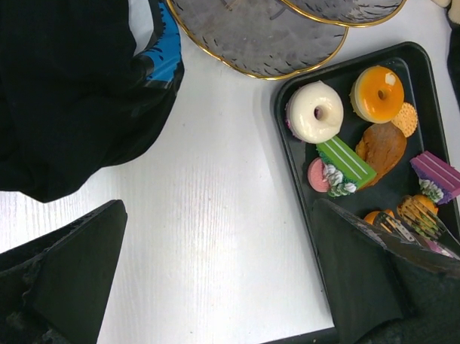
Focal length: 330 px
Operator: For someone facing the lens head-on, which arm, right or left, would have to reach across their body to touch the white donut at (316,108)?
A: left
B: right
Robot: B
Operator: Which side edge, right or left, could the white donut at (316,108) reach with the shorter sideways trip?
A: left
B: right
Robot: B
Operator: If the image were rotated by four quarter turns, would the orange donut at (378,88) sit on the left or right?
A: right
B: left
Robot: A
